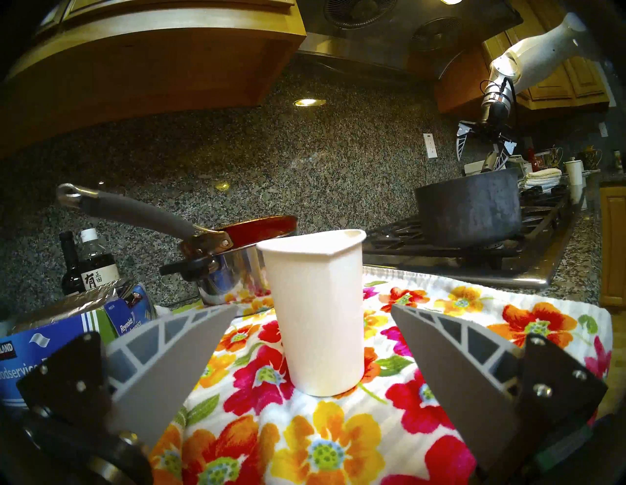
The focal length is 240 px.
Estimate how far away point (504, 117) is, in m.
0.476
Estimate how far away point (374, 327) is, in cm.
23.4
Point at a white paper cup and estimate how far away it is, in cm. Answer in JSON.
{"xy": [314, 270], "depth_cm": 13.3}
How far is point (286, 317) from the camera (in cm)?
15.3
